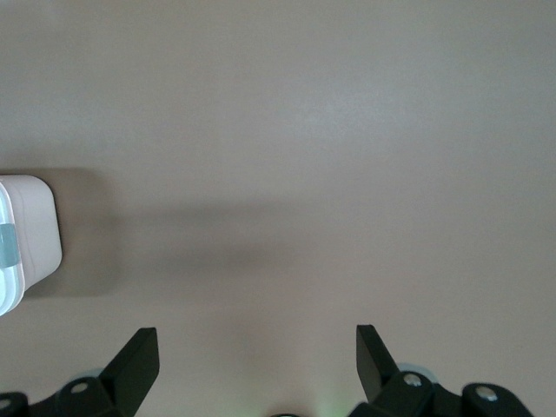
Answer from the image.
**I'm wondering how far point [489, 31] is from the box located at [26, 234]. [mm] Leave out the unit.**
839

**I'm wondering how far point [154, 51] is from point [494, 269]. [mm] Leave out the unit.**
742

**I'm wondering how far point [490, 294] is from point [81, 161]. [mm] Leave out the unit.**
818

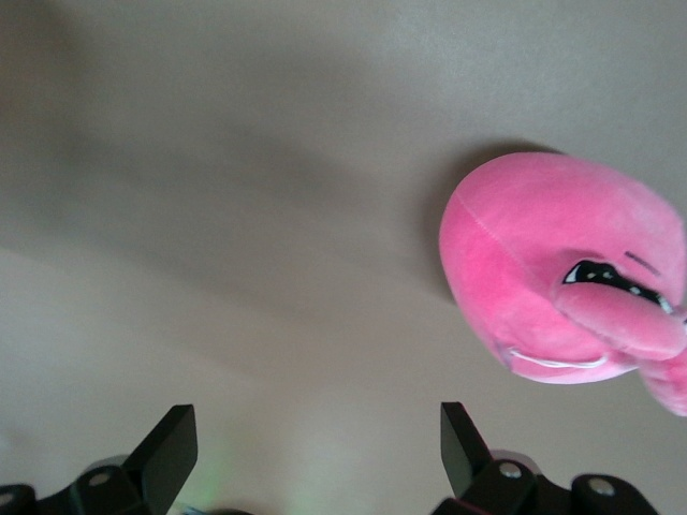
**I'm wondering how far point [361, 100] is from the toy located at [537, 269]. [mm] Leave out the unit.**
191

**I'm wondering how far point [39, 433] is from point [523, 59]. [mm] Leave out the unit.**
716

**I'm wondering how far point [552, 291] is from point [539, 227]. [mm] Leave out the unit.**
48

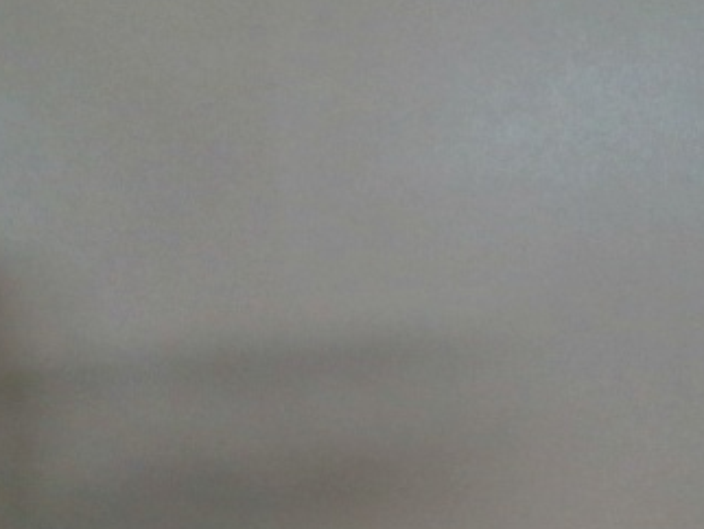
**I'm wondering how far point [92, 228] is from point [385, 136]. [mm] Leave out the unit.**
225

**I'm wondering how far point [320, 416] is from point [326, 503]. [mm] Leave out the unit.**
69

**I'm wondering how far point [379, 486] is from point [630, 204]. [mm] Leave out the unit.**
277

